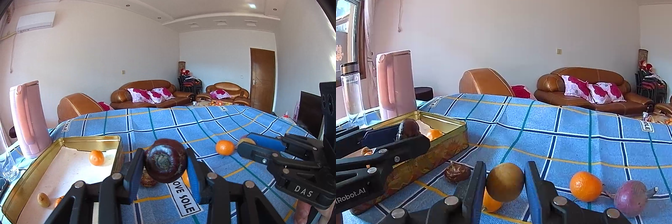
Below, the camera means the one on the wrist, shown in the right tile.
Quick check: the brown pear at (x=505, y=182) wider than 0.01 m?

yes

